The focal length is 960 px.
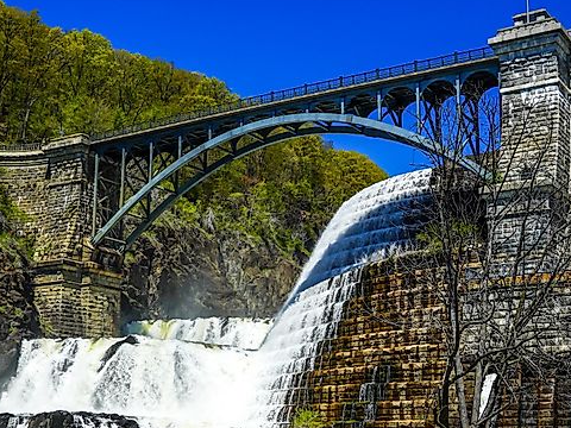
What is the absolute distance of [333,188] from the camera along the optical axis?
76.6 meters

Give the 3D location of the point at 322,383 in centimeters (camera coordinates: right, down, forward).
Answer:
(128, 578, 3236)

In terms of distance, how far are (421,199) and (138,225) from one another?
17779 mm

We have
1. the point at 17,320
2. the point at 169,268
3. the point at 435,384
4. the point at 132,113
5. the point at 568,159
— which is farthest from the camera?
the point at 132,113

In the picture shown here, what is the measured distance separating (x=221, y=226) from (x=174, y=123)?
1385 centimetres

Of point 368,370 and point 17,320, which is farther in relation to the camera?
point 17,320

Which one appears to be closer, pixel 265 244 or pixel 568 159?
pixel 568 159

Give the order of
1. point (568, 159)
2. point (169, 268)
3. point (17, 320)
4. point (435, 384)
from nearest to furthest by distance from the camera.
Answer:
point (435, 384)
point (568, 159)
point (17, 320)
point (169, 268)

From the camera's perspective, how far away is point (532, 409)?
25.9 m

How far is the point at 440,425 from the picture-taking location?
2206cm

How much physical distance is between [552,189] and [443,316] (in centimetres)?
1101

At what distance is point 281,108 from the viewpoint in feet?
155

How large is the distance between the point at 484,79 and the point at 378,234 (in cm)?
859

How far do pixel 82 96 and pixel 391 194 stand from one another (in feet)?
98.6

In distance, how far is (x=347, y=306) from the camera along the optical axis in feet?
115

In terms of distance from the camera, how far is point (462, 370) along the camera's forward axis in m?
23.3

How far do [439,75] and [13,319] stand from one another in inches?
923

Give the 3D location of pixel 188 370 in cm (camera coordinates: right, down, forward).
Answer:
(-411, 664, 4050)

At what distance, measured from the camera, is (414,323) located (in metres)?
31.8

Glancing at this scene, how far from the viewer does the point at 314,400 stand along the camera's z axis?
32.2 m

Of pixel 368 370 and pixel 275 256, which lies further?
pixel 275 256

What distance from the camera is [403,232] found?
141ft

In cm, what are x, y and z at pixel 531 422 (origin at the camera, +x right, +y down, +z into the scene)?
(671, 570, 2568)
